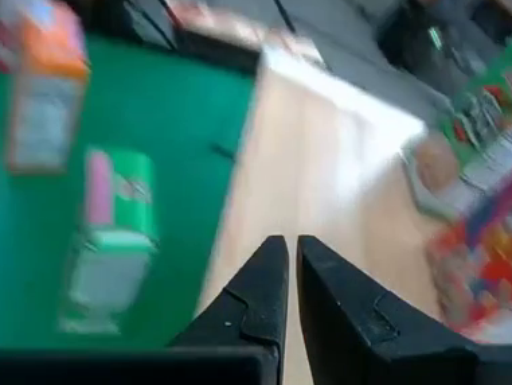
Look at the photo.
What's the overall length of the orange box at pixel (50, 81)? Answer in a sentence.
Measured end to end, the orange box at pixel (50, 81) is approximately 5.6 inches.

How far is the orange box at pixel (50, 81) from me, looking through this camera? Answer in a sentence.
The camera is separated from the orange box at pixel (50, 81) by 12.5 inches.

